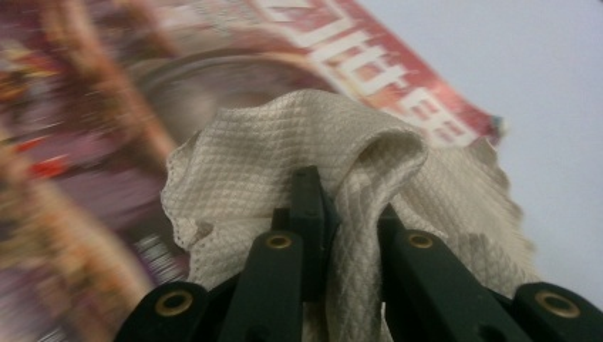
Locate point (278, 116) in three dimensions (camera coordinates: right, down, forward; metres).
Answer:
(-0.007, -0.017, 0.097)

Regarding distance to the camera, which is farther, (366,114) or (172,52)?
(172,52)

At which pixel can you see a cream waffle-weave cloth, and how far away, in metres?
[285,163], 0.097 metres

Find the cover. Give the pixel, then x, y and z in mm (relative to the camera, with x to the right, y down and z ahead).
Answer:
(107,107), at (-74, -24, 118)

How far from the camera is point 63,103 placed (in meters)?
0.115

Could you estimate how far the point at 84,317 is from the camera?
3.50 inches

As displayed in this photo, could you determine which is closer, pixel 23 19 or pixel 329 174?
pixel 329 174

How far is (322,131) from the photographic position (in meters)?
0.094

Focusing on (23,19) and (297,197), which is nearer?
(297,197)

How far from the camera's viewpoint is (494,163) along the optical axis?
12.7cm

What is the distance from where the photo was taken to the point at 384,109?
14.3 centimetres

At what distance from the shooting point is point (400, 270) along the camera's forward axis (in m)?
0.063

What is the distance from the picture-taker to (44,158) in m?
0.106

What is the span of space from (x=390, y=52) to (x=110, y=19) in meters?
0.134

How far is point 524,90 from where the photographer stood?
0.180 m

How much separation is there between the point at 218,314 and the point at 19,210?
0.083m

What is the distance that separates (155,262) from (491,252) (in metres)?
0.102

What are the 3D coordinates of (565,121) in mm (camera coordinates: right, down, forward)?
(151, -28, 175)
